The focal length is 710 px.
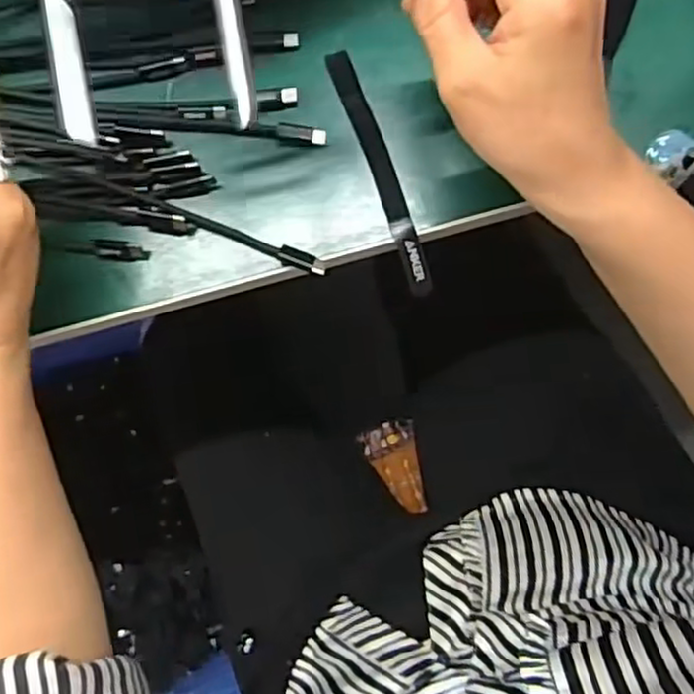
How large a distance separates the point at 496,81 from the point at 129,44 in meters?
0.220

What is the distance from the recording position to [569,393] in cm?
57.2

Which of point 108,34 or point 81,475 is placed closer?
point 108,34

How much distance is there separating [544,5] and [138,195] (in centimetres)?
21.6

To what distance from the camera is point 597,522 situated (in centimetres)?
46.1

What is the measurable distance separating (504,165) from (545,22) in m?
0.057

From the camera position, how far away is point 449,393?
0.609m

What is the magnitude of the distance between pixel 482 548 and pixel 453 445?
0.570 ft

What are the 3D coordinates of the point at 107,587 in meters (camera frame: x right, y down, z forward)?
(-0.341, 0.342, 1.009)

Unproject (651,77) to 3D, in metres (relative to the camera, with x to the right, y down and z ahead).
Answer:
(0.160, -0.142, 0.372)

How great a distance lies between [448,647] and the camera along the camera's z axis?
1.298 feet

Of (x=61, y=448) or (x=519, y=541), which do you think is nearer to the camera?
(x=519, y=541)

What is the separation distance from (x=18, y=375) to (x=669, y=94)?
357 millimetres

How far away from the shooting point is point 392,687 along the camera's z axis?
406mm

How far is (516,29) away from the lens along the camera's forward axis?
263 mm

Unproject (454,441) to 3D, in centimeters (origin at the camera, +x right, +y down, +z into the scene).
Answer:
(9.3, 8.1, 60.7)

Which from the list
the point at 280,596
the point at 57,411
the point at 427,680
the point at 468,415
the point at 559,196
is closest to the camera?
the point at 559,196

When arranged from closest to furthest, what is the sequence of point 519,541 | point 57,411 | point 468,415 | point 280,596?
1. point 519,541
2. point 280,596
3. point 468,415
4. point 57,411

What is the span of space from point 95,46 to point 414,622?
375mm

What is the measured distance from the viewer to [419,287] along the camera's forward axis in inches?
14.71

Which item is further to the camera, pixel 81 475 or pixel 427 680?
pixel 81 475

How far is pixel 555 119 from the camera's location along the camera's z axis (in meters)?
0.272

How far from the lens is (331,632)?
46.7 cm
